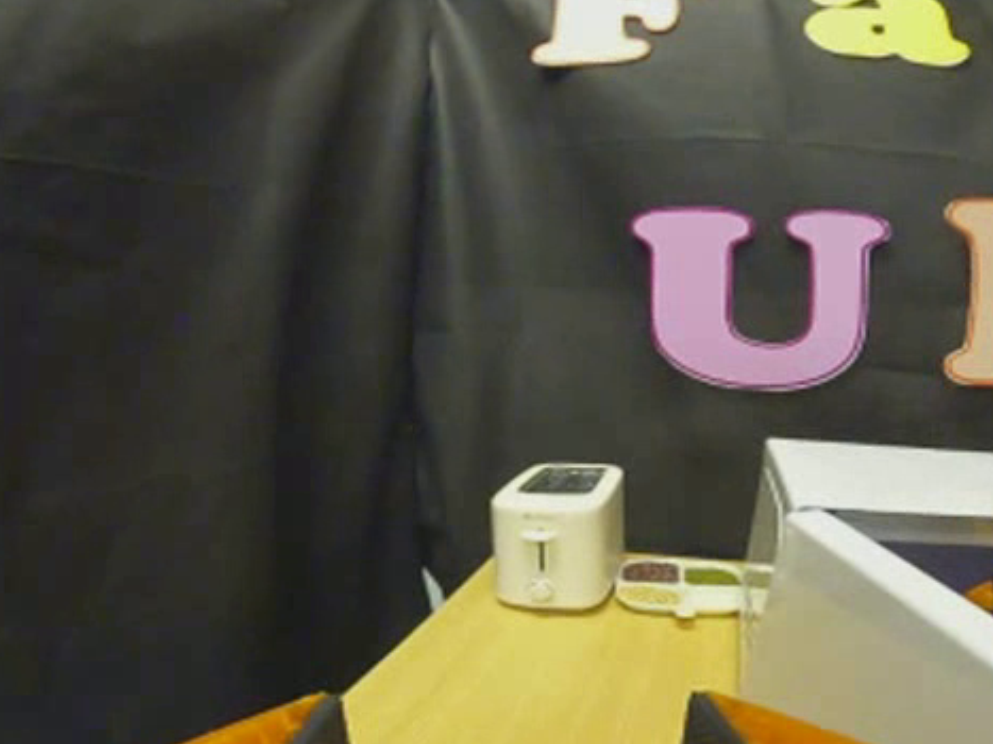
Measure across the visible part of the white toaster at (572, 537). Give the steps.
Real size ≈ 14.6 cm
Opposite edges: (492, 537), (624, 537)
Size in the image = 624 − 492 = 132 px
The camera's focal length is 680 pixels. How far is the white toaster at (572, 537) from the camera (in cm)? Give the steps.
Distance = focal length × real size ÷ size in the image = 680 × 14.6 ÷ 132 = 75.2 cm
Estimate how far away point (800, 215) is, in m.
0.76
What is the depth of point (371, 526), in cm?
91.9
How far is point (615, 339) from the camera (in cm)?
87.5
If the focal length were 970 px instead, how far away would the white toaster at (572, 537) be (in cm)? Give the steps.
Distance = focal length × real size ÷ size in the image = 970 × 14.6 ÷ 132 = 107.3 cm
